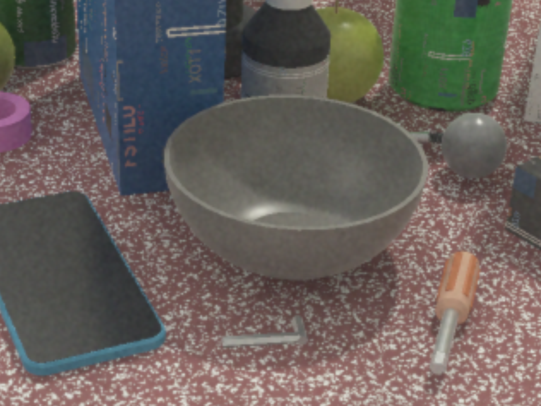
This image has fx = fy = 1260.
Operator: Give the depth of the ball @ <473, 146> relative to the camera. Use a full sentence.
Robot: The camera sees the ball @ <473, 146> at a depth of 80.3 cm.
Operator: The spot at pixel <478, 41> and the spot at pixel <86, 273>: which of them is farther from the lens? Use a full sentence.
Robot: Between the spot at pixel <478, 41> and the spot at pixel <86, 273>, the more distant from the lens is the spot at pixel <478, 41>.
Operator: I'm trying to tell which is farther from the camera, the spot at pixel <285, 237> or the spot at pixel <519, 110>. Use a full sentence.
Robot: Seen from the camera, of the spot at pixel <285, 237> and the spot at pixel <519, 110> the further one is the spot at pixel <519, 110>.
